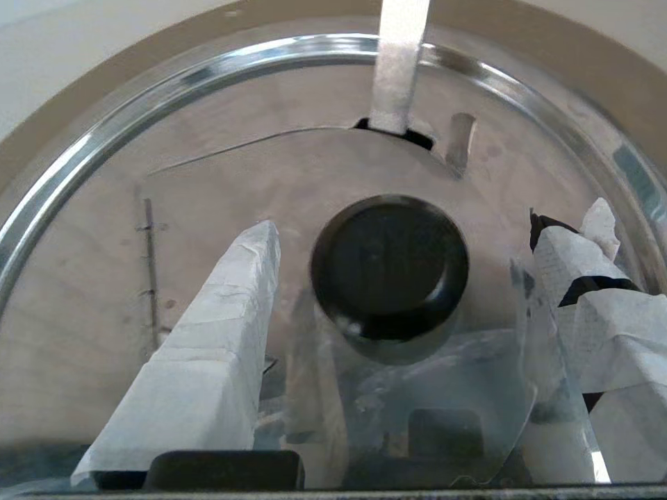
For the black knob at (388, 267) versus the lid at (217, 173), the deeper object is the lid.
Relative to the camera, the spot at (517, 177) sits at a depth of 14.6 cm.
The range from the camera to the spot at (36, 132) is 19.5 cm.
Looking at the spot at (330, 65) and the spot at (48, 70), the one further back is the spot at (48, 70).
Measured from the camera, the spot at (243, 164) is 17.2 cm away.
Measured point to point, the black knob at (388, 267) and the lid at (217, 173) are 8.7 cm apart.
